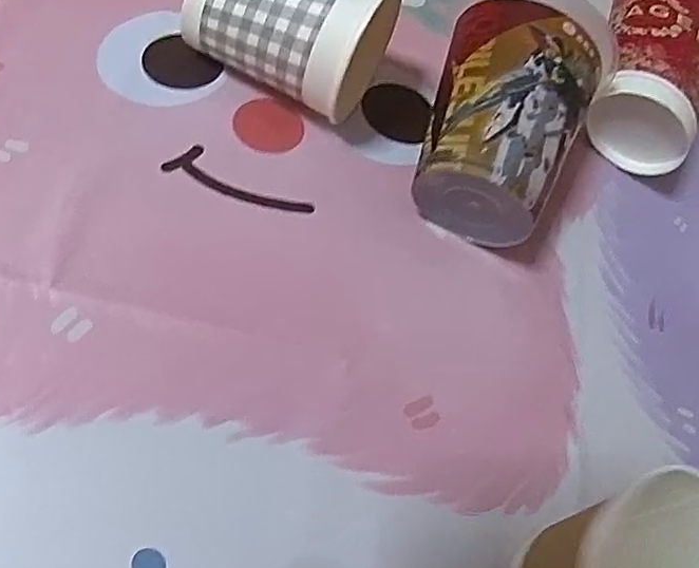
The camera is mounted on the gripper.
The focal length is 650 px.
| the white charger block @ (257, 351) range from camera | can't see any white charger block |
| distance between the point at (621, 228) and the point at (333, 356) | 23.3 centimetres |
